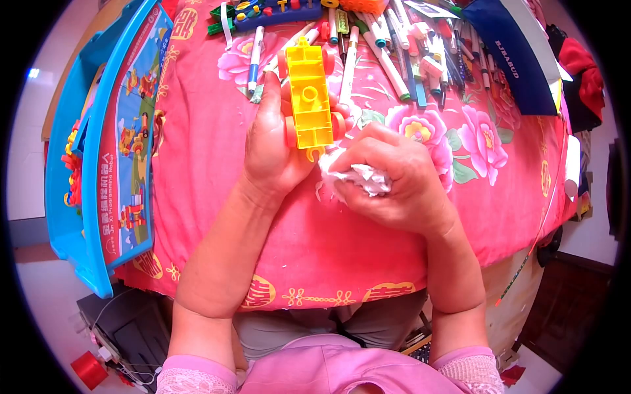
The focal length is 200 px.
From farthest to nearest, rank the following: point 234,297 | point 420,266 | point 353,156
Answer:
point 420,266 → point 234,297 → point 353,156

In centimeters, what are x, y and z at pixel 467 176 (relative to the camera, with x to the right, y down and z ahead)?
(20.2, -1.8, 21.3)

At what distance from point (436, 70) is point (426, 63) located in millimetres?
16

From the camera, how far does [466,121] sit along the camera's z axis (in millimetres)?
214

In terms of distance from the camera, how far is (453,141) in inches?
8.44

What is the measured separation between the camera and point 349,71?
0.708 ft

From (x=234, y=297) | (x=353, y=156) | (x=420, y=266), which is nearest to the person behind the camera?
(x=353, y=156)

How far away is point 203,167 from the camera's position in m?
0.218

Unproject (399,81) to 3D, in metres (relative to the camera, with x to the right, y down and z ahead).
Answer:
(0.104, -0.135, 0.209)

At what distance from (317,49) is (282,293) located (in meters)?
0.273

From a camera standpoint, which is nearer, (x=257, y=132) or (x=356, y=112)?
(x=257, y=132)

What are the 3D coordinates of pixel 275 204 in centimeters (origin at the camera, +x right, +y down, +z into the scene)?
(-3.9, 1.4, 19.6)

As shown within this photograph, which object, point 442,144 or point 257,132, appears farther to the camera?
point 442,144

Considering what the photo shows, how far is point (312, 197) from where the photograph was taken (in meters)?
0.216

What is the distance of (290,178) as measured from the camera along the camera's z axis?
0.186 metres

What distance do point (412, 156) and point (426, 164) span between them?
13 mm

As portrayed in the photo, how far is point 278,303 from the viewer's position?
0.235 m

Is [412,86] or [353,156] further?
[412,86]

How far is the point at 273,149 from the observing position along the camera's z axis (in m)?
0.159

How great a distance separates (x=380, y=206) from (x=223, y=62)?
0.274m

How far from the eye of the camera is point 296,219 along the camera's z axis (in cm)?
21.7

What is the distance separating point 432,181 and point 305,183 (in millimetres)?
128

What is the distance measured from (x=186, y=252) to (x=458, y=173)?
37.6 centimetres
